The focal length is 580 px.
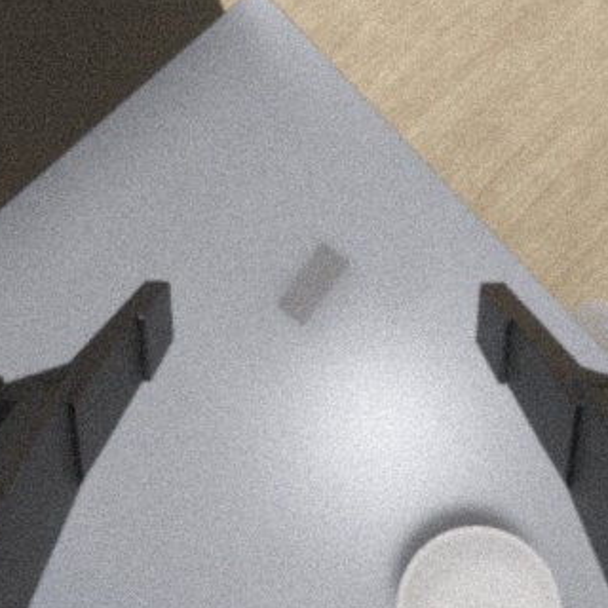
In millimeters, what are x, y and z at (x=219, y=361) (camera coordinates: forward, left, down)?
(397, 56, 37)

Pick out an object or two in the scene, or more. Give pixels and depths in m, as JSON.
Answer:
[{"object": "block", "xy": [312, 284], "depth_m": 0.377}]

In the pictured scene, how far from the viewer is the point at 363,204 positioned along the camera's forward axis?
38.6 cm

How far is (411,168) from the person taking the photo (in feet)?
1.26

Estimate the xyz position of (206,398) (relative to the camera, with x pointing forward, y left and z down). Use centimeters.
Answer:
(39.8, 6.4, 6.1)

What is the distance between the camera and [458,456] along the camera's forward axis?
0.39 metres

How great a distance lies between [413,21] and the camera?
965 millimetres

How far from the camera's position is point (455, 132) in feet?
3.18

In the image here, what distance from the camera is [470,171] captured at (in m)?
0.97

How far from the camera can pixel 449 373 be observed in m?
0.39

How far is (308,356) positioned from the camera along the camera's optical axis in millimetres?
393
